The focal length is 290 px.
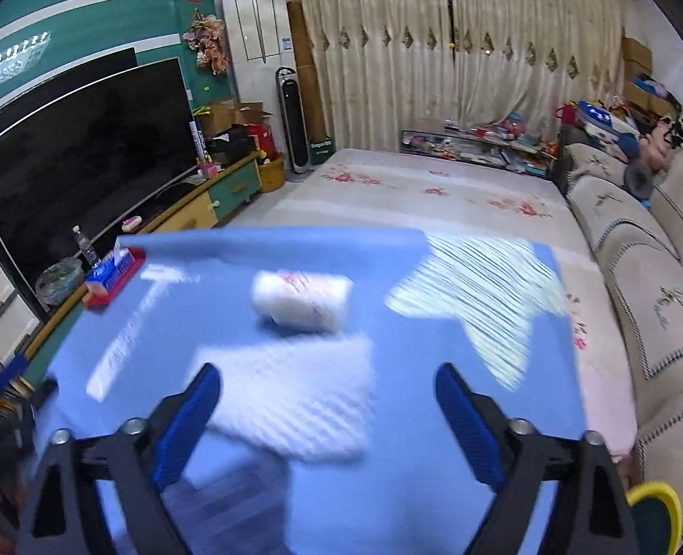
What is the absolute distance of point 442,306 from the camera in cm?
25.9

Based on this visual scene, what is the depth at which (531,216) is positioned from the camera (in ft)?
4.425

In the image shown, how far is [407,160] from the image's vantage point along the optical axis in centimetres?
203.7

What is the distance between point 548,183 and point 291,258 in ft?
7.265

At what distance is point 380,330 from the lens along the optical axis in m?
0.250

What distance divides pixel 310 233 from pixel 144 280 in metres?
0.242

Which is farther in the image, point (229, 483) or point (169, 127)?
point (169, 127)

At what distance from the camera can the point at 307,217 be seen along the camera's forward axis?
1.462 meters

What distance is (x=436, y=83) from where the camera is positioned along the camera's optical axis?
2.008 meters

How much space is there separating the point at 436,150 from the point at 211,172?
66.07 inches

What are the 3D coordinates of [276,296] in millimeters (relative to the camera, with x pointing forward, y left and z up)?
(236, 54, -16)

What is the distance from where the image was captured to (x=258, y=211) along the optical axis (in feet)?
6.285

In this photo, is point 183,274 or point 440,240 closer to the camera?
point 440,240

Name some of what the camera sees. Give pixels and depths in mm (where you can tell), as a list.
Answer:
- foam net (292, 396)
- bottle (301, 302): 229 mm
- yellow-rimmed container (656, 505)

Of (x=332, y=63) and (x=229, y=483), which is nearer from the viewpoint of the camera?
(x=229, y=483)

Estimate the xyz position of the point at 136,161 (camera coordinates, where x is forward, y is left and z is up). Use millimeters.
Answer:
(1305, 1199, 707)

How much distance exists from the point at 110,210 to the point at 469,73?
2787 millimetres

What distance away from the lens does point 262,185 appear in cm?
208.6
